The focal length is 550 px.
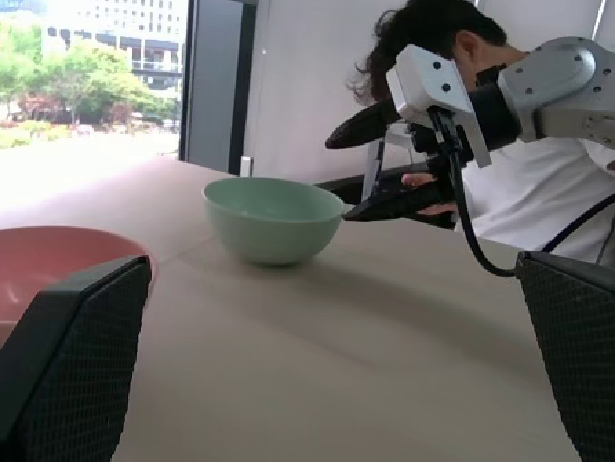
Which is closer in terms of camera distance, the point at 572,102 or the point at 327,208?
the point at 572,102

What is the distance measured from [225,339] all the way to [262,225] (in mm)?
120

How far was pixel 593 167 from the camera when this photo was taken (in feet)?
2.886

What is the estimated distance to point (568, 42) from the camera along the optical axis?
0.360 meters

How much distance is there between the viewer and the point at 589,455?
0.081 meters

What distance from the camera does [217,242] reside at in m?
0.545

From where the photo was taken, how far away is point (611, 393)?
77mm

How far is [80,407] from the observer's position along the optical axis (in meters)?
0.070

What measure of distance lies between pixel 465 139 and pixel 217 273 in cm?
24.1

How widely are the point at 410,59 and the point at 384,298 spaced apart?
21.3 centimetres

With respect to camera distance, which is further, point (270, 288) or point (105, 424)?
point (270, 288)

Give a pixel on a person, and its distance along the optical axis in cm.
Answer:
[534, 182], 91.1 cm

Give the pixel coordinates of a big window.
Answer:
[10,57]

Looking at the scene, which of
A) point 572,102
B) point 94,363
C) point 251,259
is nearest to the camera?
point 94,363

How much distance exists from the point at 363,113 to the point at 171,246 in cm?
22.6

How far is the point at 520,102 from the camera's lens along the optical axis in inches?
14.15

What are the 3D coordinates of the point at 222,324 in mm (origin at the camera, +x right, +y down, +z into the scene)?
(-62, 69, 398)

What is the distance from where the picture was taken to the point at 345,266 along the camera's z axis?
523 millimetres

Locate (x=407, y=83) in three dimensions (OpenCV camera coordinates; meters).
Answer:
(0.061, -0.091, 0.335)
